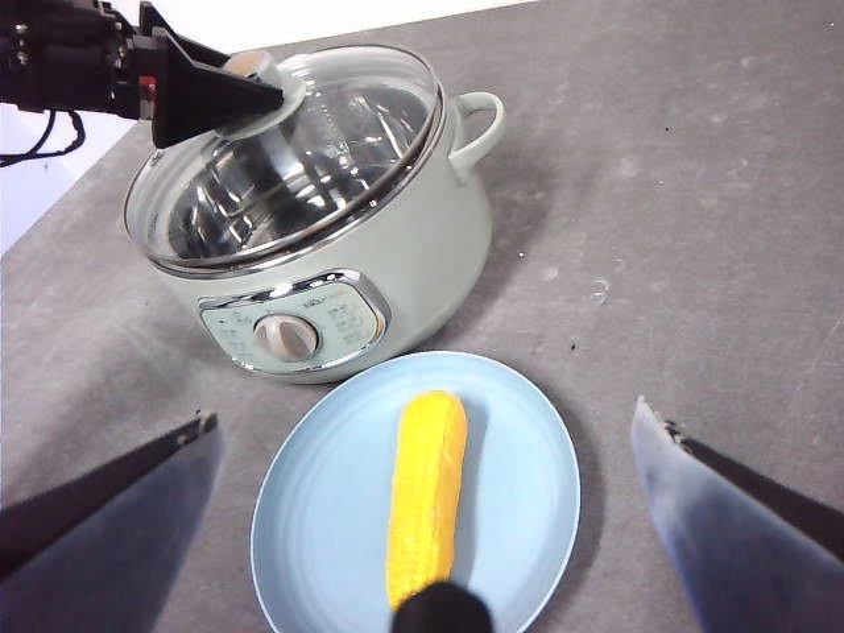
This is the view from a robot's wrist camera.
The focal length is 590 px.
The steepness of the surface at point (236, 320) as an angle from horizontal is 79 deg.
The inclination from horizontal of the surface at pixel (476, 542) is 2 deg.
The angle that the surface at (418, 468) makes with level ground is 6 deg.
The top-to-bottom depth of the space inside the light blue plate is 0.019 m.
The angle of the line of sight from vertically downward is 45 deg.
